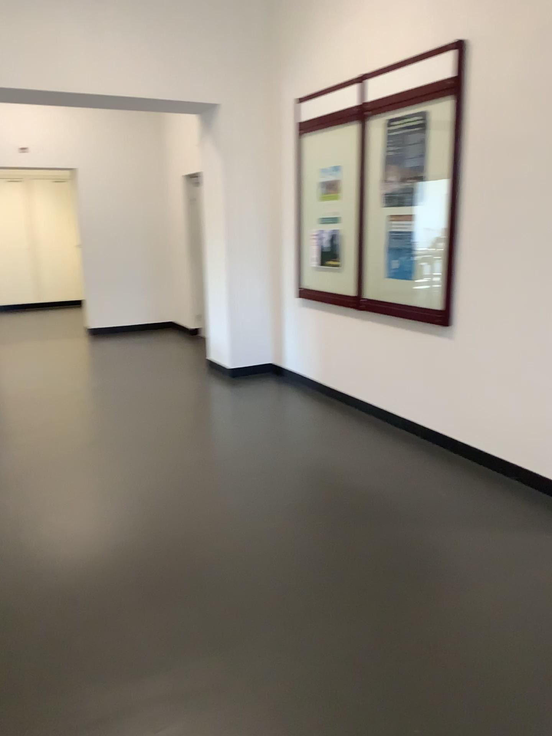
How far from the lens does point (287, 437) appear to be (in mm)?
4184

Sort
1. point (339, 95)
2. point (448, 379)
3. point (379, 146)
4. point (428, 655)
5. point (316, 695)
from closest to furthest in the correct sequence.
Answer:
1. point (316, 695)
2. point (428, 655)
3. point (448, 379)
4. point (379, 146)
5. point (339, 95)

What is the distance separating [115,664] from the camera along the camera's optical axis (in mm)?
2053

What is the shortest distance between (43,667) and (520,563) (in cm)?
191

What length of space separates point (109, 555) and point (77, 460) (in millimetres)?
1237

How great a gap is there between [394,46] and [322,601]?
11.0 feet

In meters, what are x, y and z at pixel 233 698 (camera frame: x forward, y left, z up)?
(1.90, 0.14, -1.03)

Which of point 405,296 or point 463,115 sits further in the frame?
point 405,296

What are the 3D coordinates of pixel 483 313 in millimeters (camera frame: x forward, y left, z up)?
(3469, -1170, 298)

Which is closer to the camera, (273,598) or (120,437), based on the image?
(273,598)

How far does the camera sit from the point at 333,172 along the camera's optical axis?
4.57m

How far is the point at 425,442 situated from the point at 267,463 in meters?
1.09

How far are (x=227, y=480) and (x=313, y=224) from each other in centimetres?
234

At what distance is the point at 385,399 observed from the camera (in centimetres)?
440

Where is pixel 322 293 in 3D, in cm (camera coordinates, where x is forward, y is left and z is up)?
(489, -36, 58)

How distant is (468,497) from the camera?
3.23 meters

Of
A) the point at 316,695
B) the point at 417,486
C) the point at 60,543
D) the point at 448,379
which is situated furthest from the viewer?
the point at 448,379

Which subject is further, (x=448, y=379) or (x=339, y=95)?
(x=339, y=95)

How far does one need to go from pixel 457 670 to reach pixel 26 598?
1646 millimetres

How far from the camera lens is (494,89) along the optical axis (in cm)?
322

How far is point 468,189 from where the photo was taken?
3463mm

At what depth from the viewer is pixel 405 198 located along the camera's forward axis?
392 centimetres

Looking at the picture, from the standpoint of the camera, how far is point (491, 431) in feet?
11.5
